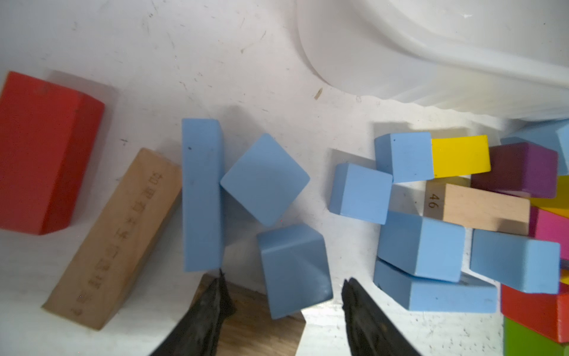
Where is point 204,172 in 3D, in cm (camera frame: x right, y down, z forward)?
(-3.3, 0.0, 8.5)

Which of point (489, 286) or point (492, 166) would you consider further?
point (492, 166)

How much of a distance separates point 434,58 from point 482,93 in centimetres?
5.9

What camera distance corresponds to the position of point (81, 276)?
0.282ft

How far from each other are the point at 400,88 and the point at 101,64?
0.157 meters

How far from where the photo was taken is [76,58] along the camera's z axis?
0.101m

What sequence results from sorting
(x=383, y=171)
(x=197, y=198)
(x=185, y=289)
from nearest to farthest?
(x=197, y=198), (x=185, y=289), (x=383, y=171)

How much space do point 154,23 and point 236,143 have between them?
0.074 meters

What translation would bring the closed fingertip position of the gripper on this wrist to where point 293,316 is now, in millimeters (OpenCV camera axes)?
(5, 21, 12)

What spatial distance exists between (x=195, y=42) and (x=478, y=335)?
0.269 meters

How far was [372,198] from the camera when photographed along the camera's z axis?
0.116 m

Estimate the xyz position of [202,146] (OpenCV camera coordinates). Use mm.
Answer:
(-34, -11, 85)

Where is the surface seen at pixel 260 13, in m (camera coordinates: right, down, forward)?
(-0.014, -0.091, 0.121)

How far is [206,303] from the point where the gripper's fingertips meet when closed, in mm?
35

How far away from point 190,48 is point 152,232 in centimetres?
9.4

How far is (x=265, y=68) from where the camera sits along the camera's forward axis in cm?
12.0

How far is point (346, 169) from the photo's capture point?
11.4 centimetres

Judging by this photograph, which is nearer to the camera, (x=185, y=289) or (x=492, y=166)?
(x=185, y=289)

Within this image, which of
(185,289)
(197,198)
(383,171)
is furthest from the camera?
(383,171)

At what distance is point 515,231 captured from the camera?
0.138 m

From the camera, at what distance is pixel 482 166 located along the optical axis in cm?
13.6

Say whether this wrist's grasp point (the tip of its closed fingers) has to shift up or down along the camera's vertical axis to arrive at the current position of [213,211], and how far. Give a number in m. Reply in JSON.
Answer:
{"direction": "up", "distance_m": 0.035}

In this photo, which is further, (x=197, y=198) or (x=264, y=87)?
(x=264, y=87)

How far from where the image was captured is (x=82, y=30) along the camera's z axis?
102 mm

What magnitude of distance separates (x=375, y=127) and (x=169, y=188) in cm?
12.8

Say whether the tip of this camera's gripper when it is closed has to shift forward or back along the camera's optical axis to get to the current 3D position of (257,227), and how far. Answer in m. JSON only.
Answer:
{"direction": "forward", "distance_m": 0.022}

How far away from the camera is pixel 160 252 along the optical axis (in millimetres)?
105
